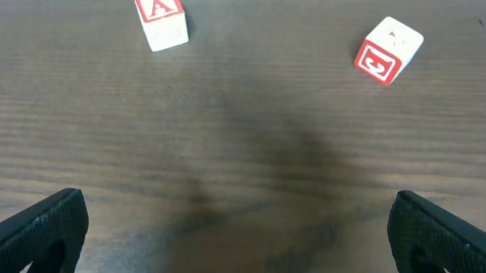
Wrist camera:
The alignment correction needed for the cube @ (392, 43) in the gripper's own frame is 10.6 centimeters to the right and 0.3 centimeters up.
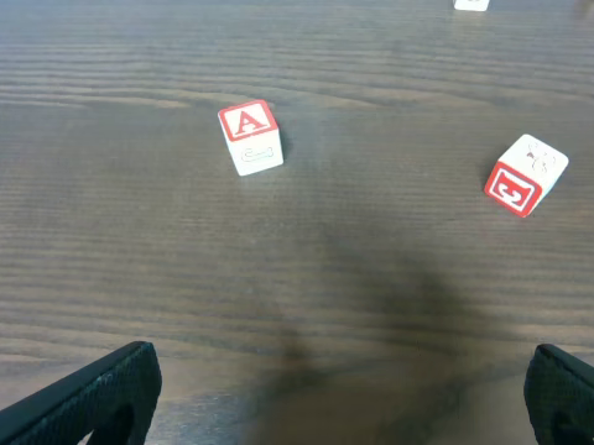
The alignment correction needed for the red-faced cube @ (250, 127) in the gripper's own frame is 5.2 centimeters to the left and 1.9 centimeters up.
